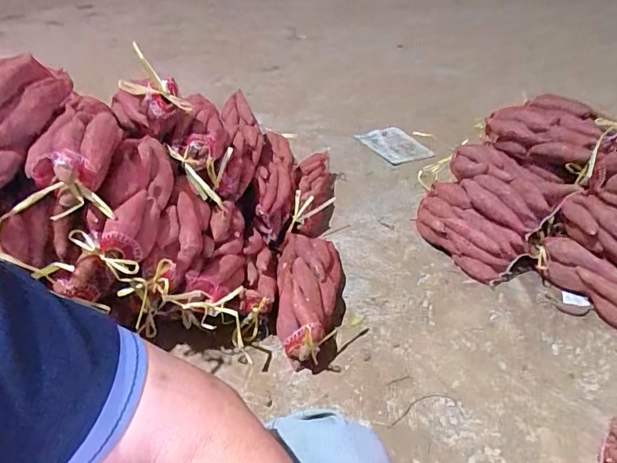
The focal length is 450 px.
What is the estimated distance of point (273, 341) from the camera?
1021mm

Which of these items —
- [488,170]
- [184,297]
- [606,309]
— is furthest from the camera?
[488,170]

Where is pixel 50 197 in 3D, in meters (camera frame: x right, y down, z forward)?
(-0.438, -0.057, 0.785)

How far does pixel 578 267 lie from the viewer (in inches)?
41.51

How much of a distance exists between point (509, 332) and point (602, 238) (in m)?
0.300

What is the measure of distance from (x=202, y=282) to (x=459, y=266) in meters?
0.672

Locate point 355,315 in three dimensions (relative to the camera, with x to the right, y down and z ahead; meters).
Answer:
(0.113, 0.202, 1.074)

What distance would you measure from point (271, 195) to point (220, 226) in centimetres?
20.9

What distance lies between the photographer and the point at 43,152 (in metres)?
0.778

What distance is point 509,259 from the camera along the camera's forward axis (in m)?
1.119

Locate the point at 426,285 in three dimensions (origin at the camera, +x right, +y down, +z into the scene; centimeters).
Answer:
(30.1, 13.9, 113.5)

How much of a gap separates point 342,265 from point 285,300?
0.982 ft

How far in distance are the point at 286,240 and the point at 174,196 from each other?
1.093 feet

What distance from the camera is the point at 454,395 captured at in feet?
2.883

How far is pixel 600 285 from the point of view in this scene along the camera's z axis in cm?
102.9

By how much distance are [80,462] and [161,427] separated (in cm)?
4.0

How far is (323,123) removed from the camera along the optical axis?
6.731 ft

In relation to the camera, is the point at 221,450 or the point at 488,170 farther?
the point at 488,170

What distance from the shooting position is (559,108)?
4.046 ft

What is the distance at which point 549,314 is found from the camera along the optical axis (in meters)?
1.045

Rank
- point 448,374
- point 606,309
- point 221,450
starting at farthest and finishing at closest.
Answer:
point 606,309 > point 448,374 > point 221,450

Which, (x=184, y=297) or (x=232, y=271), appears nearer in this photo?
(x=184, y=297)
